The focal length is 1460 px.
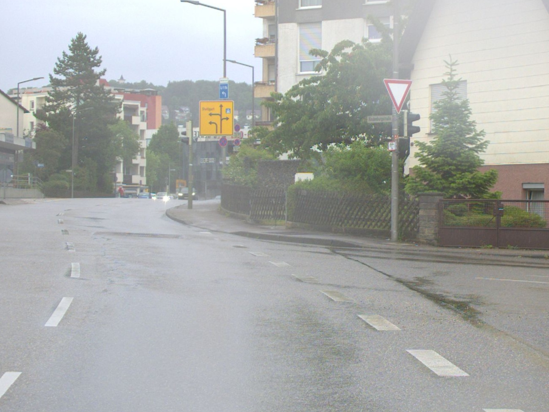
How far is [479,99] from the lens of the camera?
3215 cm

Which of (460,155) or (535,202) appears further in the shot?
(535,202)

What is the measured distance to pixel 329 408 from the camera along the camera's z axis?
974 cm

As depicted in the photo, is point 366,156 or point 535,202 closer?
point 535,202

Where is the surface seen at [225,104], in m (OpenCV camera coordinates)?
(-2.11, -4.33, 62.48)

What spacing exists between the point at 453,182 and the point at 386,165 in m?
4.54

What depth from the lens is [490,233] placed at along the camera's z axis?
1190 inches

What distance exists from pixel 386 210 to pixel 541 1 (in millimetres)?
6398

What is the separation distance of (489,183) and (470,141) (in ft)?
3.40

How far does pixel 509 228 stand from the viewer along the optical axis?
29.9m

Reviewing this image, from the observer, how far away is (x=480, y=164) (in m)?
31.9

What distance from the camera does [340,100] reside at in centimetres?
4260

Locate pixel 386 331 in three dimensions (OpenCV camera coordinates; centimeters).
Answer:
(106, 119, 1381)

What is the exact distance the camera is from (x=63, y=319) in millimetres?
14392

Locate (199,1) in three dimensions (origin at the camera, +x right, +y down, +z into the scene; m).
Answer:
(-3.23, -8.73, 62.62)

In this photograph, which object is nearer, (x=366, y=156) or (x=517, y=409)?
(x=517, y=409)

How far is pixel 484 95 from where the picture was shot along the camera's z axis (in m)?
36.2

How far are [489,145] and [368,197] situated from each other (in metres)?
2.98

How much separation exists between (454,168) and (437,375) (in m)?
20.9

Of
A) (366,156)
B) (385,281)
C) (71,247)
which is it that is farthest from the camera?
(366,156)

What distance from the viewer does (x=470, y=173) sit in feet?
105

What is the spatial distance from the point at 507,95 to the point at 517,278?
1503 centimetres

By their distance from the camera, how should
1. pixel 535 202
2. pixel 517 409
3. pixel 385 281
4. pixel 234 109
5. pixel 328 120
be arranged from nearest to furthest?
pixel 517 409 → pixel 385 281 → pixel 535 202 → pixel 328 120 → pixel 234 109
